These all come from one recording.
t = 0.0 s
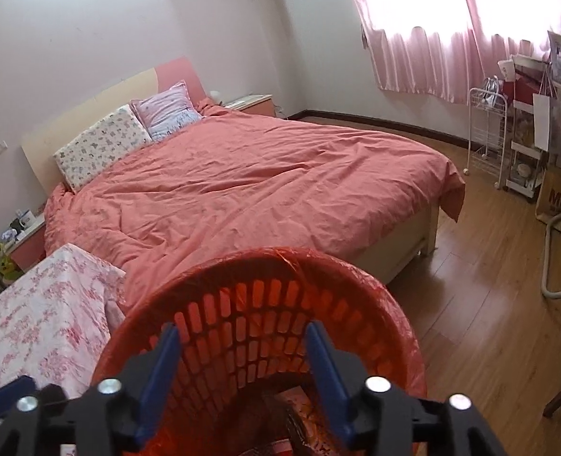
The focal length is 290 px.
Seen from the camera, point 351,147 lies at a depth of 1.035 m.
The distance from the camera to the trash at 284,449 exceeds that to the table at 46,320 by 0.040 m.
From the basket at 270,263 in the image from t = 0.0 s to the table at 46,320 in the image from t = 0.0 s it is 0.293 m.
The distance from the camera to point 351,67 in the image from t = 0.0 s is 2.295 m.
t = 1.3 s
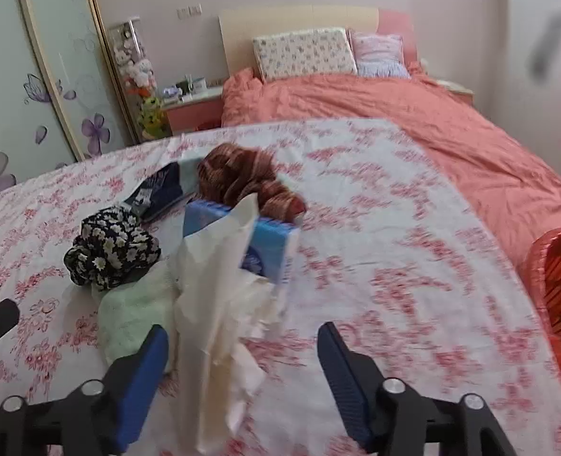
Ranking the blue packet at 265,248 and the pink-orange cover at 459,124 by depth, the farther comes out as the pink-orange cover.
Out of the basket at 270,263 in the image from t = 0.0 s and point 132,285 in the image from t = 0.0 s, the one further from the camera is point 132,285 in the image from t = 0.0 s.
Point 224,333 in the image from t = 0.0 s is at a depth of 0.329 m.
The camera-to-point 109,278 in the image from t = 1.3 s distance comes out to 0.172 m.
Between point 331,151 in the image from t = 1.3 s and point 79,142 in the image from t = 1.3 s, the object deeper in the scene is point 79,142 in the image from t = 1.3 s.
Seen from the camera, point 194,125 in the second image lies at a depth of 1.864 m.
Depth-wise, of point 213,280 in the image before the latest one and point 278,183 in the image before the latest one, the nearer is point 213,280 in the image before the latest one.
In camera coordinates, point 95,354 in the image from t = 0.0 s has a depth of 0.271 m.
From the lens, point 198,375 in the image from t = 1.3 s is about 0.110 m away.
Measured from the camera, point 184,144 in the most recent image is 0.394 m away.
